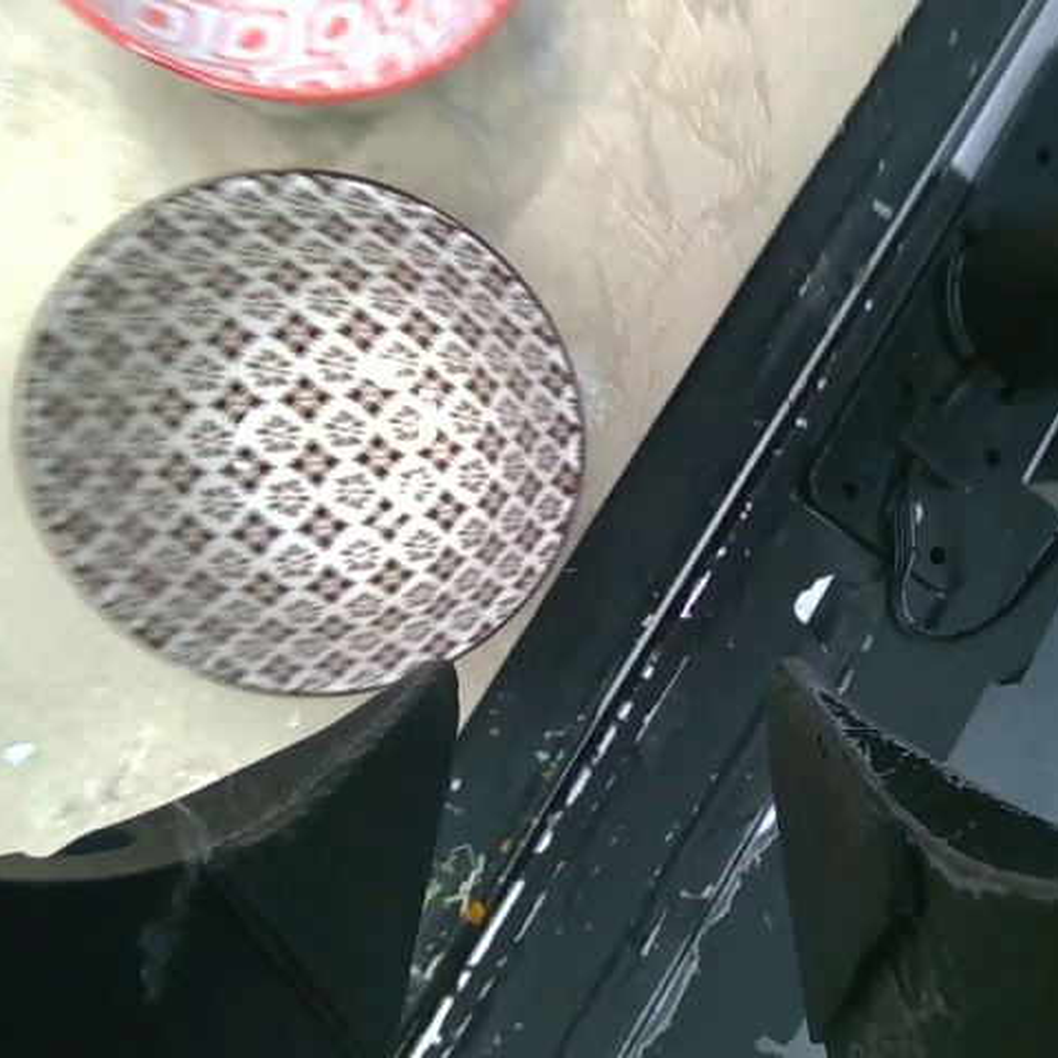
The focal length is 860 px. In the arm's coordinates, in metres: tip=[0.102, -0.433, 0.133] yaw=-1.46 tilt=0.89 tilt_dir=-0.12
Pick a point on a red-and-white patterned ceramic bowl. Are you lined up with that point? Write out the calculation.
Red-and-white patterned ceramic bowl: at (263, 49)
Going straight down, the gripper lands at: (520, 626)
Error right in the picture ≈ -0.072 m
Error up in the picture ≈ 0.154 m
Picture right, in the arm's axes = (cos(yaw), sin(yaw)) = (cos(-1.46), sin(-1.46)) = (0.111, -0.994)
Picture up, in the arm's axes = (-sin(yaw), cos(yaw)) = (0.994, 0.111)
Move = error right × picture right + error up × picture up = -0.072 × (0.111, -0.994) + 0.154 × (0.994, 0.111) = (0.145, 0.089) m
Target = tip + move = (0.102, -0.433) + (0.145, 0.089) = (0.247, -0.344) m
Length of the move = √(0.145² + 0.089²) = 0.170 m
Lined up (within 0.02 m)? 0.170 ≥ 0.02, so no
